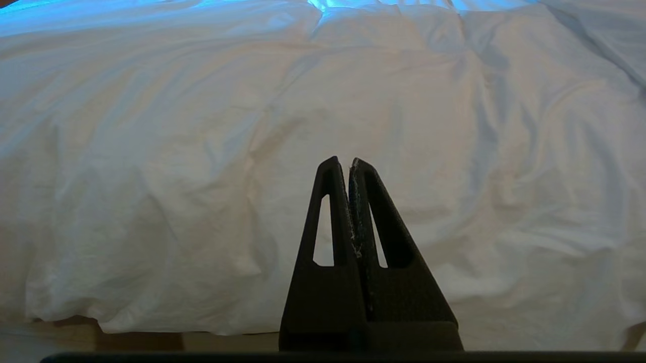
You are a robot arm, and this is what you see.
Depth-wise, of the spot at pixel column 269, row 56 and the spot at pixel column 306, row 149, the nearer is the spot at pixel column 306, row 149.
Judging by eye, the spot at pixel column 554, row 254 is 391mm from the camera.
Out of the spot at pixel column 295, row 229 and the spot at pixel column 579, row 52, the one further from the camera is the spot at pixel column 579, row 52.
